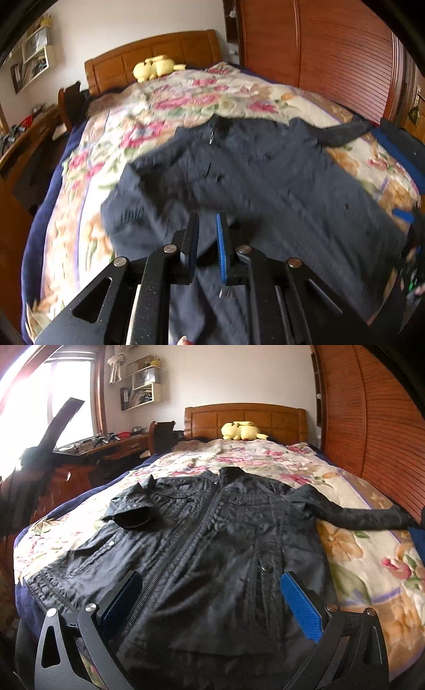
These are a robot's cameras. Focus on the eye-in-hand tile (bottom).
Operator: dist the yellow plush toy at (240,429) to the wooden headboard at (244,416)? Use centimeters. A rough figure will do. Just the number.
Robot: 33
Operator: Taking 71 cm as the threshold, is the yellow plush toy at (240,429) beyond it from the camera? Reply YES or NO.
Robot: YES.
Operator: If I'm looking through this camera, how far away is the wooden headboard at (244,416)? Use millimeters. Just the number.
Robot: 1596
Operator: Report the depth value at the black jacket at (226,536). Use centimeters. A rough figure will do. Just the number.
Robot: 32
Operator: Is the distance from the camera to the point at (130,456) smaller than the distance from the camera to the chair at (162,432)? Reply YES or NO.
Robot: NO.
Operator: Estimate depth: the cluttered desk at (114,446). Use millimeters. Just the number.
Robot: 1347
